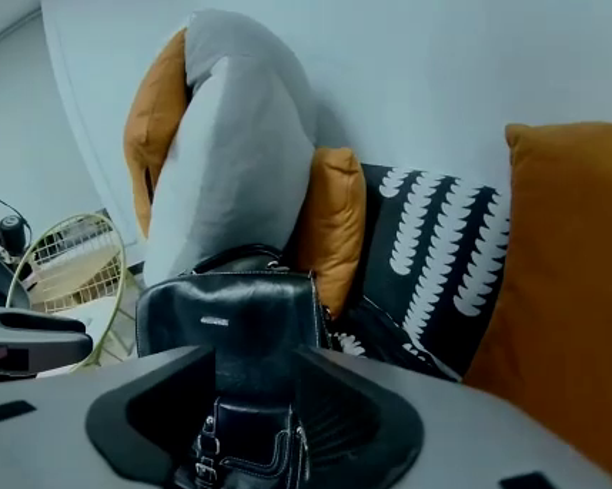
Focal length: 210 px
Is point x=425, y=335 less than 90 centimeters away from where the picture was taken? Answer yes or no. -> Yes.
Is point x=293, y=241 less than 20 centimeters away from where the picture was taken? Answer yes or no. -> No.
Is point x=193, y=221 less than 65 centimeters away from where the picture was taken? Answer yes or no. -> Yes.
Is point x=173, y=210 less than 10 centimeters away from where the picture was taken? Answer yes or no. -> No.
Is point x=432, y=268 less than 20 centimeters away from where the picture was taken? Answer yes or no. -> No.
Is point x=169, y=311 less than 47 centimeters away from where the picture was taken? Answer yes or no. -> Yes.
